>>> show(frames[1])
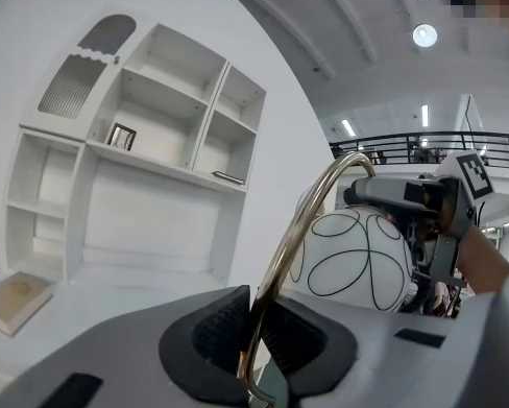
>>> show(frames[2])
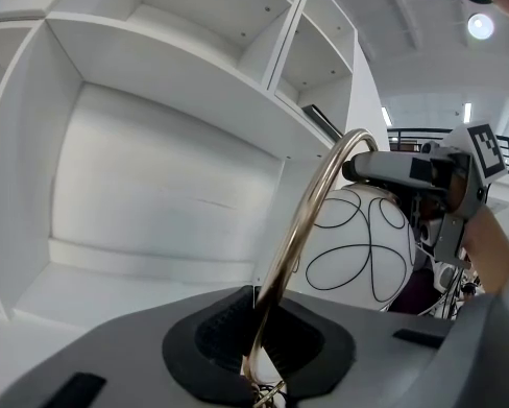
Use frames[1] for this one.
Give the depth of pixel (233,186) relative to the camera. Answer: Approximately 73.4 cm.
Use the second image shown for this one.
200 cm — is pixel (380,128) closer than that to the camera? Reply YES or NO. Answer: YES.
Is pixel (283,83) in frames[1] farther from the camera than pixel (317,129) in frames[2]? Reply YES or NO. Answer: YES.
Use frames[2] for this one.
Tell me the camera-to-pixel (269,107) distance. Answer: Approximately 27.6 cm.
